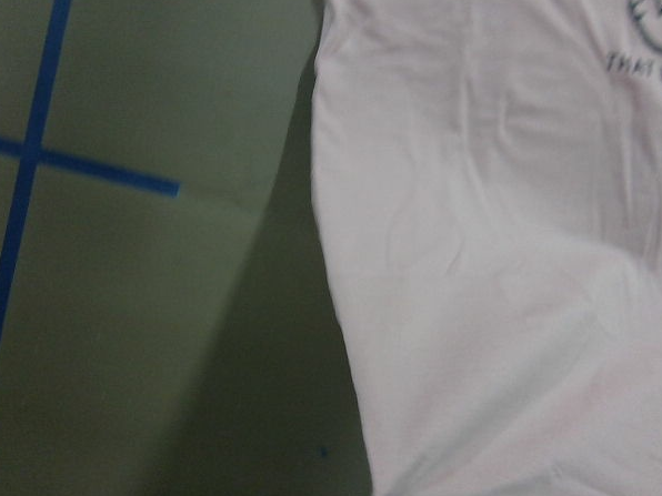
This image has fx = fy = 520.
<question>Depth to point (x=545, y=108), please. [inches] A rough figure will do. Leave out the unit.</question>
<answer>14</answer>
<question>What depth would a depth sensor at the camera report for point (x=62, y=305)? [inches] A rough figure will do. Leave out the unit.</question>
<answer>13</answer>
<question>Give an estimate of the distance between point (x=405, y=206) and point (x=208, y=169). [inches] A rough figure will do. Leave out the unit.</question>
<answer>5</answer>
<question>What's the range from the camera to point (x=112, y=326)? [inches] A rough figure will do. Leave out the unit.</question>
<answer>13</answer>
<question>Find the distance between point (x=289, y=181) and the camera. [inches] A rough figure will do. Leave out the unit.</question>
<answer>14</answer>
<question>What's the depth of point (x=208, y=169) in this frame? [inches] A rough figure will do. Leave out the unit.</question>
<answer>14</answer>
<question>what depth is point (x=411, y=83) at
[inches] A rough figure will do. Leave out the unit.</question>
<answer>14</answer>
